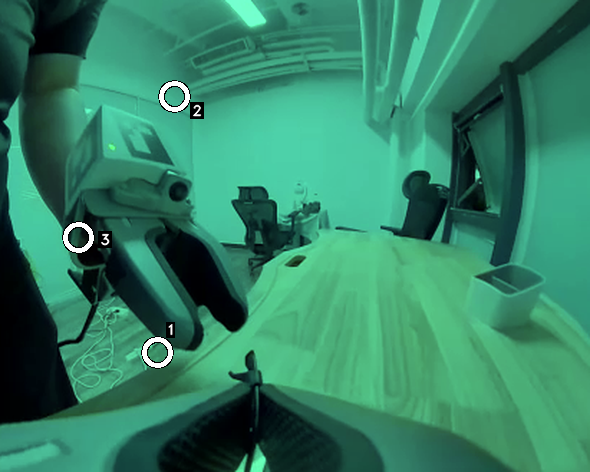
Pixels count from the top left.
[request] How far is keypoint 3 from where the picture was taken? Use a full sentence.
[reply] As far as I can tell, keypoint 3 is 105 mm from the camera.
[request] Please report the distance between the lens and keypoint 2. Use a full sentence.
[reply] The distance from the camera to keypoint 2 comes out to 2888 mm.
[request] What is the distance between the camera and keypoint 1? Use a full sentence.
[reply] The camera is separated from keypoint 1 by 1051 mm.
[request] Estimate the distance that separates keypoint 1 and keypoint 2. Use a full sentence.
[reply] The vector from keypoint 1 to keypoint 2 has a length of 3636 mm.
